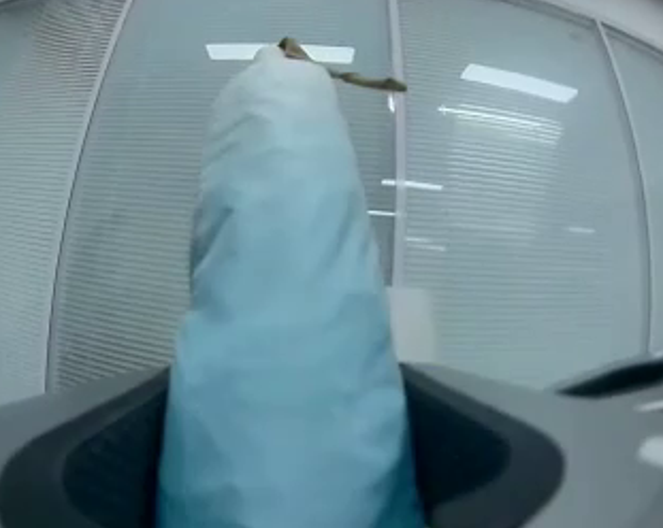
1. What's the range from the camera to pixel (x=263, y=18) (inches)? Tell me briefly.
Around 37.7 in.
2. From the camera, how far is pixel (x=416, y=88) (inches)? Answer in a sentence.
It's about 39.3 in away.
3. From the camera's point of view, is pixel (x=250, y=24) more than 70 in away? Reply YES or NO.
NO
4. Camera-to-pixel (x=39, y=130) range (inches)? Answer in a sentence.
Pixel (x=39, y=130) sits about 33.1 in away.
